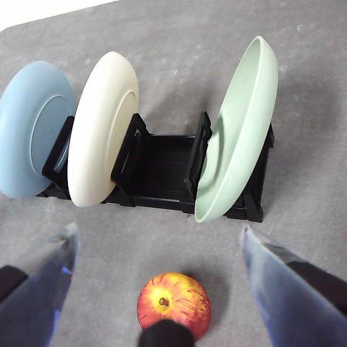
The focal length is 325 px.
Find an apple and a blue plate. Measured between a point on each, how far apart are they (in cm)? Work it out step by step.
Apple: pixel (173, 302), depth ≈ 31.6 cm
Blue plate: pixel (29, 138), depth ≈ 41.6 cm
Offset across the image ≈ 24.7 cm
Depth offset = 41.6 − 31.6 = 10.0 cm
Straight-line distance = √(offset across the image² + depth offset²) = √(24.7² + 10.0²) = 26.6 cm
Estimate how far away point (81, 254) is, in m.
0.462
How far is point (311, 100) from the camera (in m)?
0.444
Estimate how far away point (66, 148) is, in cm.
49.8
